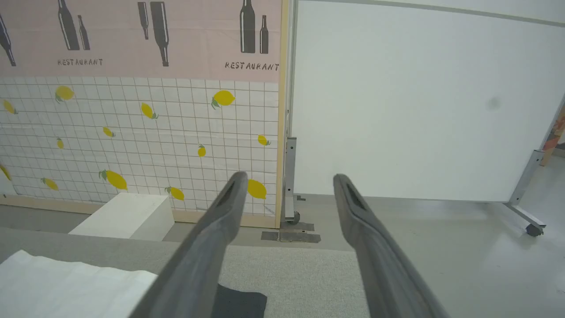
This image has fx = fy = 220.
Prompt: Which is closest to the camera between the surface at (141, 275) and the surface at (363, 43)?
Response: surface at (141, 275)

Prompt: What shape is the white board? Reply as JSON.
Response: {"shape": "rectangle"}

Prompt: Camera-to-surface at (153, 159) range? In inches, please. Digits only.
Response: 34.1

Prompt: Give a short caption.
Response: Gripper facing a lemon-patterned partition

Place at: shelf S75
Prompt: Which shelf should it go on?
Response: It should go on shelf S75.

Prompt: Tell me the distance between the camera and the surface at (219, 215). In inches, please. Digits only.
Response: 3.3

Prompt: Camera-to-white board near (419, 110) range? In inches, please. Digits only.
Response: 36.1

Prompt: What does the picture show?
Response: Two dark gripper fingers reach over a gray surface toward a partition decorated with bottles and lemons, with a white board on wheels beside it.

